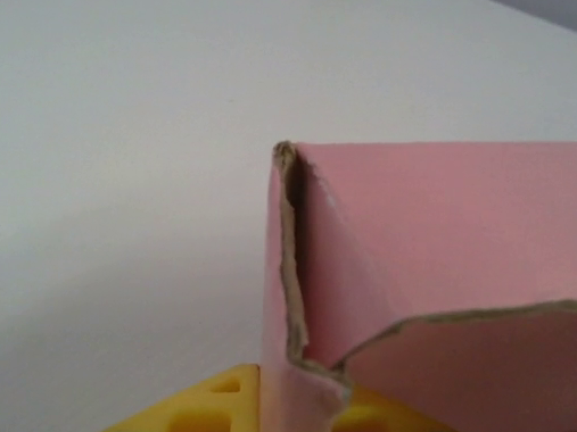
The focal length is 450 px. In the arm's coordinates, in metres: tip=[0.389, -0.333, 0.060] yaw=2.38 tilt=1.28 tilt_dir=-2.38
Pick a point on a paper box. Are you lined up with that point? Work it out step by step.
Paper box: pixel (461, 280)
Where the gripper would land if it went straight down: (286, 389)
Error right in the image ≈ 0.015 m
Error up in the image ≈ -0.008 m (measured in the arm's xy plane; from this camera angle, the point appears above the landing spot)
Image right, in the arm's axes = (cos(yaw), sin(yaw)) = (cos(2.38), sin(2.38)) = (-0.724, 0.690)
Image up, in the arm's axes = (-sin(yaw), cos(yaw)) = (-0.690, -0.724)
Move = error right × image right + error up × image up = 0.015 × (-0.724, 0.690) + (-0.008) × (-0.690, -0.724) = (-0.005, 0.016) m
Target = tip + move = (0.389, -0.333) + (-0.005, 0.016) = (0.384, -0.317) m
Length of the move = √((-0.005)² + 0.016²) = 0.017 m
Lined up (within 0.02 m)? 0.017 < 0.02, so yes
